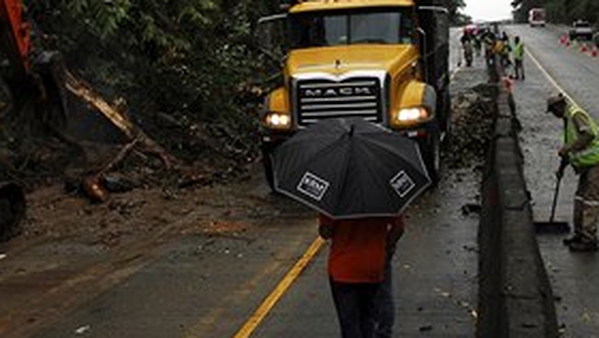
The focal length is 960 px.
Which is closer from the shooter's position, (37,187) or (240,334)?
(240,334)

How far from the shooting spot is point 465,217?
13.8 metres

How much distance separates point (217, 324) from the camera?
28.5ft

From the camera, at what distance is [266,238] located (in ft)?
40.9

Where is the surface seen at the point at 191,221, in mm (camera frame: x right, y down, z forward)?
(-1549, 747, 13724)

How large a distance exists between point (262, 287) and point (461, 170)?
9432mm

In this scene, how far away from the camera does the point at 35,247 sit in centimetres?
1227

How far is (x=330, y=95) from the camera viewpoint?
14548mm

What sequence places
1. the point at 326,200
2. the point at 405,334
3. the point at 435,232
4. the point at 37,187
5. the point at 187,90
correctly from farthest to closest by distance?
1. the point at 187,90
2. the point at 37,187
3. the point at 435,232
4. the point at 405,334
5. the point at 326,200

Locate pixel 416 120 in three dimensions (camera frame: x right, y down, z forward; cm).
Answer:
(175, -73, 1471)

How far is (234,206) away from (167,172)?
2.63 meters

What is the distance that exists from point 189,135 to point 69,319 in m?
10.7

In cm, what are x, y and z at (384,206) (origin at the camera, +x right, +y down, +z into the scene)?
(54, 24, 623)

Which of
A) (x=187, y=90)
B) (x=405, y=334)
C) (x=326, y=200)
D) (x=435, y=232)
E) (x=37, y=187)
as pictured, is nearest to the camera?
(x=326, y=200)

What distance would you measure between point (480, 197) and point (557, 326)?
697 centimetres

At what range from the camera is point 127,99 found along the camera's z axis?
19.4m

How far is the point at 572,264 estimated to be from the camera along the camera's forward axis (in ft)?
36.0

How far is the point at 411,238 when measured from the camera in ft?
40.4

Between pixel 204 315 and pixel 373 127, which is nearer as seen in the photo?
pixel 373 127

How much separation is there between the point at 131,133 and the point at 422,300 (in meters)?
9.52

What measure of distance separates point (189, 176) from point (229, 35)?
1230cm

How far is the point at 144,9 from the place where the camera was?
74.9ft

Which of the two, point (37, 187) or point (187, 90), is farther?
point (187, 90)
